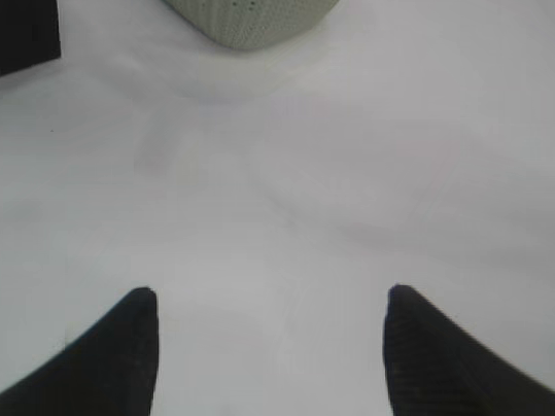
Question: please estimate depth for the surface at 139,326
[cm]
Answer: 10.2 cm

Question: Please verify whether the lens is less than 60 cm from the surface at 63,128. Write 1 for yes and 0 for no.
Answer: 1

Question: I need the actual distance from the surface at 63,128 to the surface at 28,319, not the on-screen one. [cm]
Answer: 11.5 cm

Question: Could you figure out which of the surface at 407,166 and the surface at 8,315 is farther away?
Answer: The surface at 407,166

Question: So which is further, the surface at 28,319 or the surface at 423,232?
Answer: The surface at 423,232

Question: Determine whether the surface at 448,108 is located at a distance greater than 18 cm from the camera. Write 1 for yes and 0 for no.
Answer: 1

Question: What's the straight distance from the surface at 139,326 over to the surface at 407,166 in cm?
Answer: 28.3 cm

